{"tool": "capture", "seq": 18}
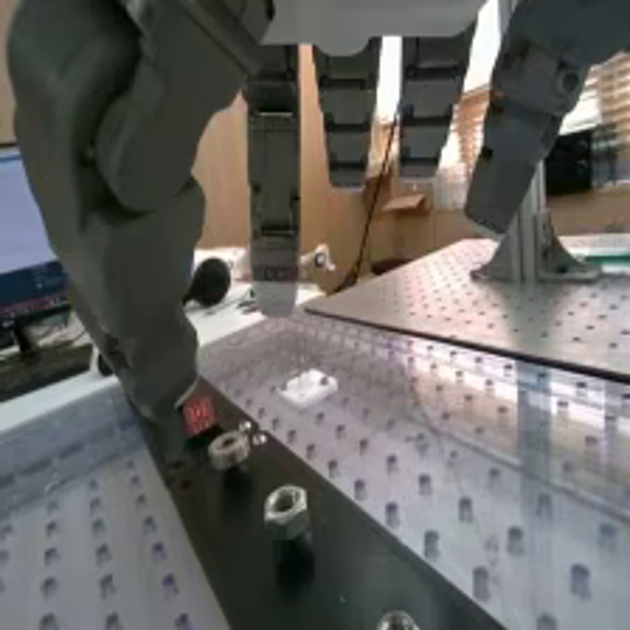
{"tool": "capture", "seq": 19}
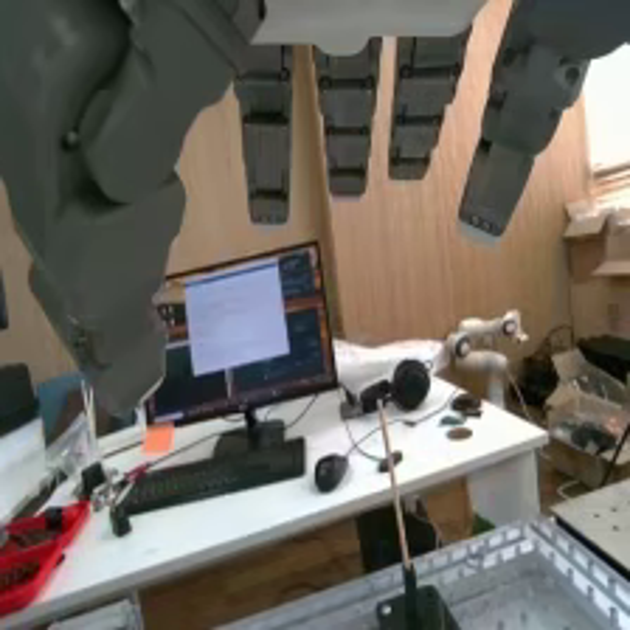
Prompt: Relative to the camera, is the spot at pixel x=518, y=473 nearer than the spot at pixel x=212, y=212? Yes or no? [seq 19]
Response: yes

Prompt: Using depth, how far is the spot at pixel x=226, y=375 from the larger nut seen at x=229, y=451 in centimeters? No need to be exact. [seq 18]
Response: 19 cm

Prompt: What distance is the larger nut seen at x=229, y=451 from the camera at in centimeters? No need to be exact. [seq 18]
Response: 22 cm

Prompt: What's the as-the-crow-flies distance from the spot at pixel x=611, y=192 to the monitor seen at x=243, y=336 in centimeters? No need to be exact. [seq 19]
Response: 313 cm

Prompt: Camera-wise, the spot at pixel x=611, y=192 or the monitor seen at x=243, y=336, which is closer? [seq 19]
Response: the monitor seen at x=243, y=336

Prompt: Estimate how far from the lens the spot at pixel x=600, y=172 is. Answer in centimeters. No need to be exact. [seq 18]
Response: 209 cm

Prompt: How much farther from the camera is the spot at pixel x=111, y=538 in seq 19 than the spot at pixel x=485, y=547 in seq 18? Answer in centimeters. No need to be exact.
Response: 63 cm

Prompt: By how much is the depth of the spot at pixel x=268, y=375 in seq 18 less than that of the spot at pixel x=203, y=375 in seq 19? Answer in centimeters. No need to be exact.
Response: 70 cm

